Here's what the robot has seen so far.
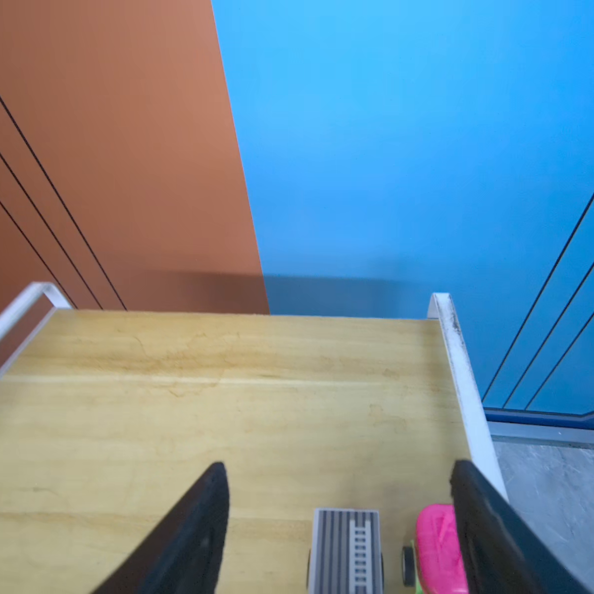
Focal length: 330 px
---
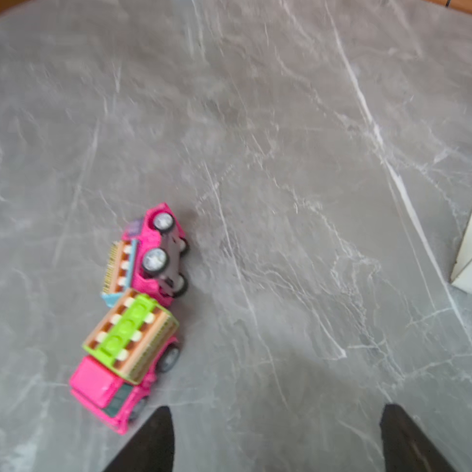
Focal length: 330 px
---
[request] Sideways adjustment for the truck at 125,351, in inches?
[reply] left: 2.4
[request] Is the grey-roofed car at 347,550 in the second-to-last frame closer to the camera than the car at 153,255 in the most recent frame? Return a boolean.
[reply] True
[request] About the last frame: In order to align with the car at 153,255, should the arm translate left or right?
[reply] left
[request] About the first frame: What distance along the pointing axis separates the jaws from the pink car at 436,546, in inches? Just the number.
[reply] 0.4
